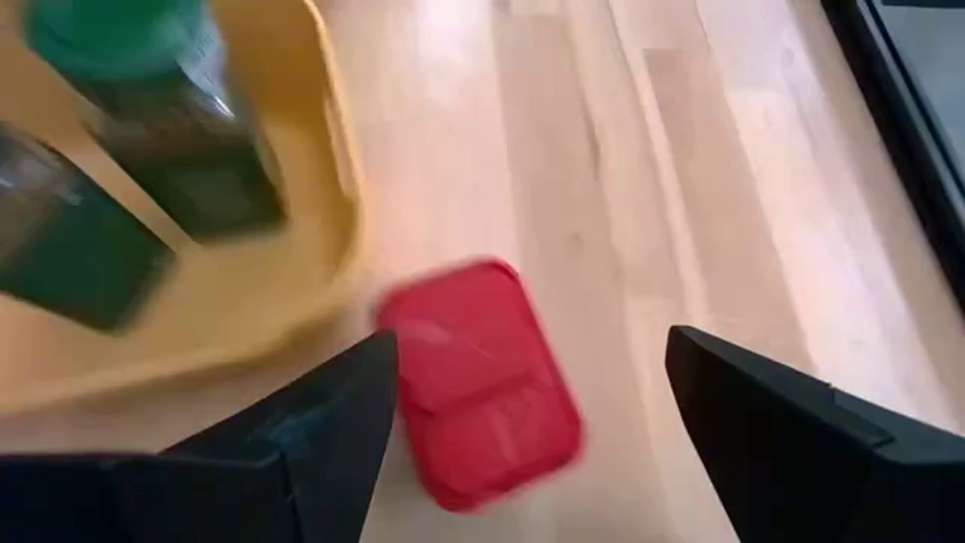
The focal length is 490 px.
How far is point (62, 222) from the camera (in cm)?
14.7
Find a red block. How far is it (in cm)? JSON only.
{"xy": [475, 376], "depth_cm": 13.3}
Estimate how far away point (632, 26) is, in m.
0.313
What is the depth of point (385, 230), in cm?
23.7
